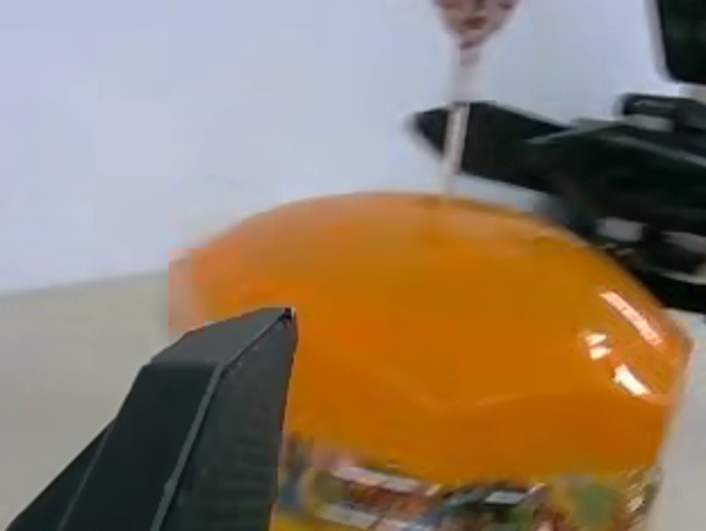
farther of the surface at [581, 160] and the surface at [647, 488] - The surface at [581, 160].
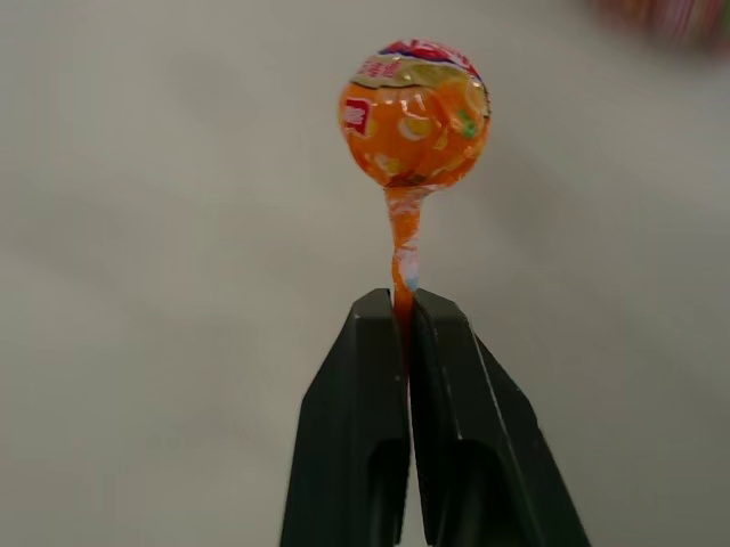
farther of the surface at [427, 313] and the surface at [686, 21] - The surface at [686, 21].
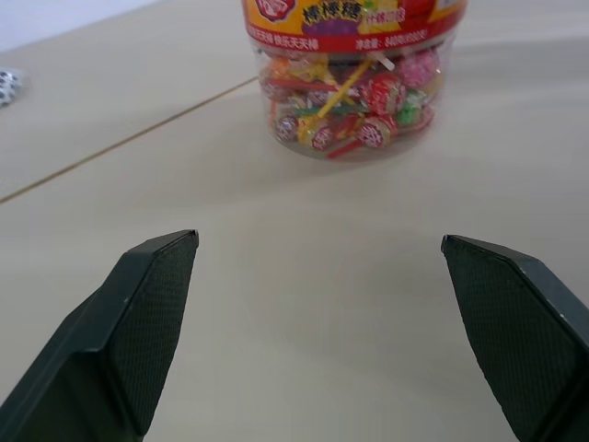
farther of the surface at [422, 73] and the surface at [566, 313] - The surface at [422, 73].
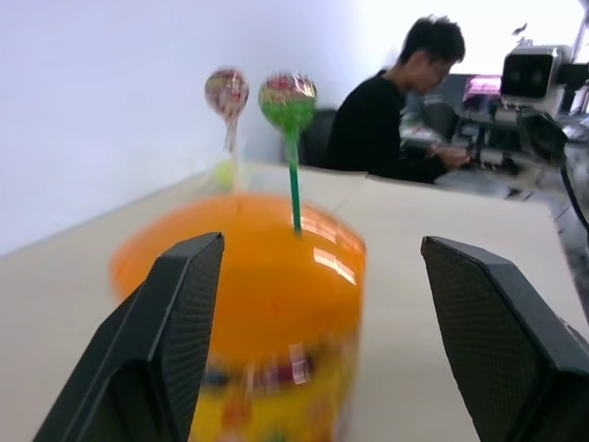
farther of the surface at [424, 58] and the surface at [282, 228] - The surface at [424, 58].
